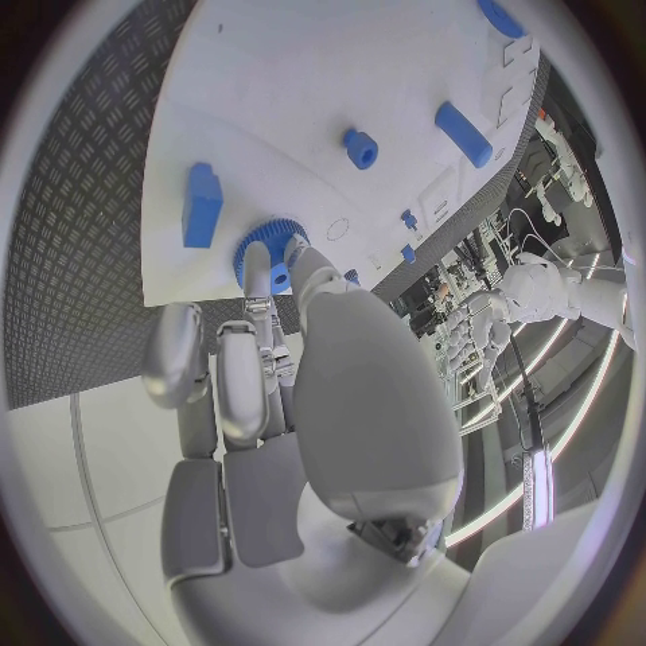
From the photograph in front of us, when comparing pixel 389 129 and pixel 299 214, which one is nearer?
pixel 389 129

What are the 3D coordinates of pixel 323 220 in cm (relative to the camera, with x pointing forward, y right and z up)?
(13.9, 0.6, 6.7)

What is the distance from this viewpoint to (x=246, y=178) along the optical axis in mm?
79

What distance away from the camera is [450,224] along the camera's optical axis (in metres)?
0.316

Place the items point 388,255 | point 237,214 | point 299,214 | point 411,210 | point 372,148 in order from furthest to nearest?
1. point 388,255
2. point 411,210
3. point 299,214
4. point 237,214
5. point 372,148

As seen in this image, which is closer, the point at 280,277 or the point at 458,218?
the point at 280,277

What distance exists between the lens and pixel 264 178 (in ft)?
0.276

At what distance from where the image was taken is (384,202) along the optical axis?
154 millimetres

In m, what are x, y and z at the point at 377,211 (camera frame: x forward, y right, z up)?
(0.165, 0.061, 0.090)

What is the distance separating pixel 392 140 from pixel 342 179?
41 mm

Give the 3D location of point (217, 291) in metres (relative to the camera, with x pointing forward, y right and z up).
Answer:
(0.143, -0.086, 0.022)

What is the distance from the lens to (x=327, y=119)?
2.62 inches

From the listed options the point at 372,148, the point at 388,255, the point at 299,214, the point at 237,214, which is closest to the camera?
the point at 372,148

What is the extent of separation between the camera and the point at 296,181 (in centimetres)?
9.6

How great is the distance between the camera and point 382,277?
0.377 meters

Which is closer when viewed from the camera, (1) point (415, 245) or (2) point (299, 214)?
(2) point (299, 214)

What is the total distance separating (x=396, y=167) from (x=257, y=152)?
0.349 feet

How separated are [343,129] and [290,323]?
11.02 inches

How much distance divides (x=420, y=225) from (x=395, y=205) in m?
0.111

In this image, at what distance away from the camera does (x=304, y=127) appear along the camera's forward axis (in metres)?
0.066

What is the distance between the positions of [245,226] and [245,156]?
4.1 cm

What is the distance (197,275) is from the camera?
114 mm

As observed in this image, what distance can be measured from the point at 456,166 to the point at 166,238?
0.279 metres
